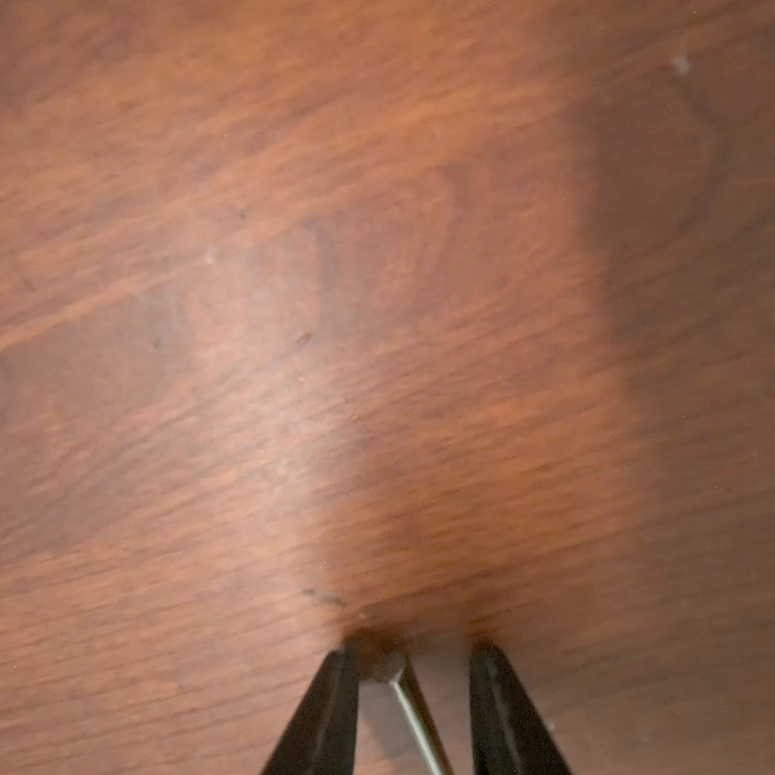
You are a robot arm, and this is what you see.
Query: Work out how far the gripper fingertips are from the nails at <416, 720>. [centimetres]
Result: about 0.6 cm
